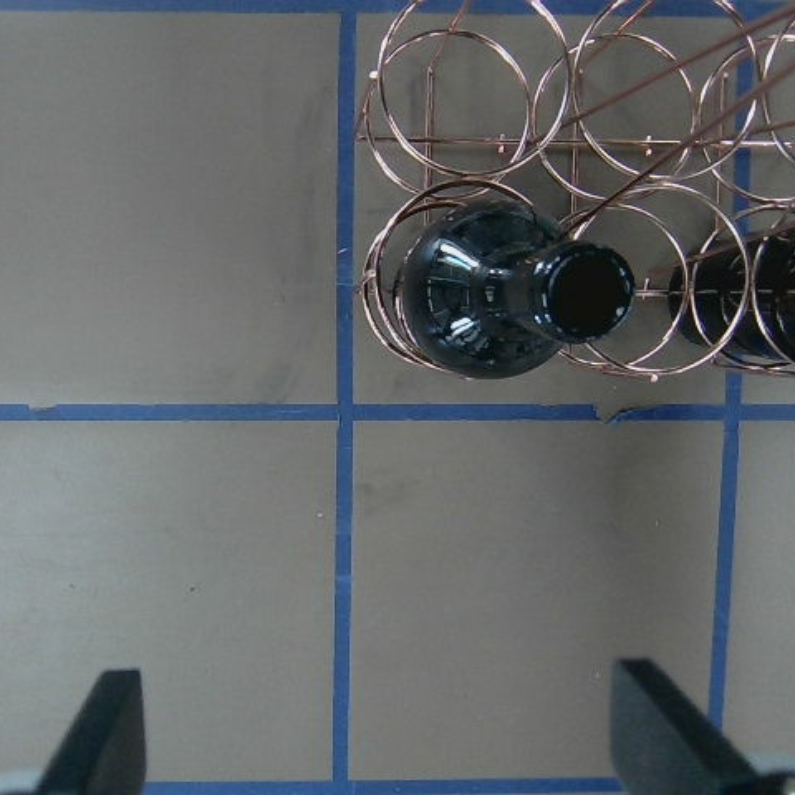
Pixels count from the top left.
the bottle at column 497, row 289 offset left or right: Right 2.0 in.
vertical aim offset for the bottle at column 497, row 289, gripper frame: Up 3.4 in.
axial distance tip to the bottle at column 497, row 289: 4.3 in.
